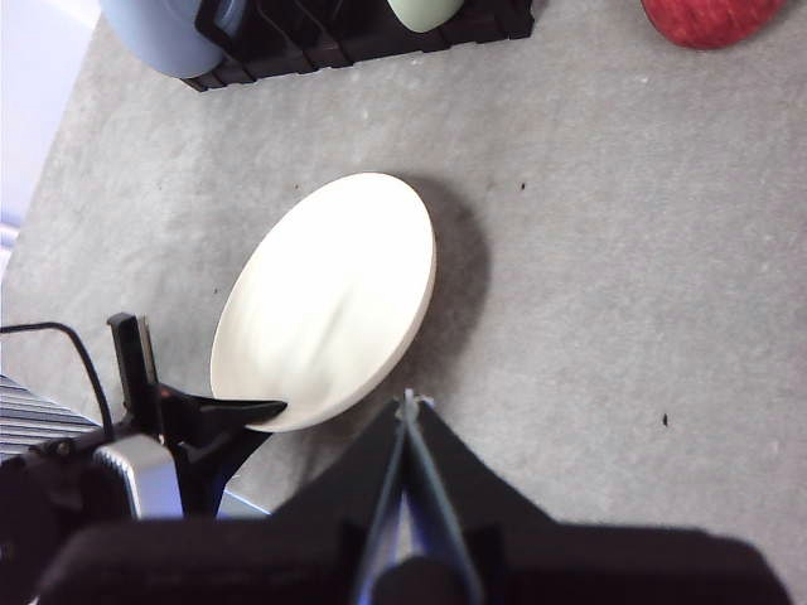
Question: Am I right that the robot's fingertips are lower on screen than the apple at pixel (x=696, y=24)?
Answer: Yes.

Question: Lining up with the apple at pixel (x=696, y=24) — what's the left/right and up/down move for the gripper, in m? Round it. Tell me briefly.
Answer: Shift 0.14m right and 0.10m up.

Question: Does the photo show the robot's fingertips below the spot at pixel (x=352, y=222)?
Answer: Yes.

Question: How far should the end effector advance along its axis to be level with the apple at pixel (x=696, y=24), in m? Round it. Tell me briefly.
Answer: About 0.20m, forward only.

